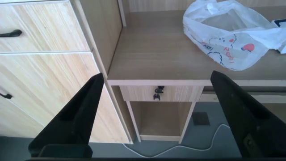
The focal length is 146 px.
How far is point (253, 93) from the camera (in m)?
0.494
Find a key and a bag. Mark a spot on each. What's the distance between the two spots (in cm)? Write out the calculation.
Key: at (157, 91), depth ~ 48.1 cm
Bag: at (232, 33), depth ~ 38.5 cm
Gap in the image plane ~ 24.9 cm
Depth gap = 48.1 - 38.5 = 9.6 cm
Straight-line distance = sqrt(gap in the image plane**2 + depth gap**2) = sqrt(24.9**2 + 9.6**2) = 26.7 cm
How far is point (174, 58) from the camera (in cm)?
49.8
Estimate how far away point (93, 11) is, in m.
0.364
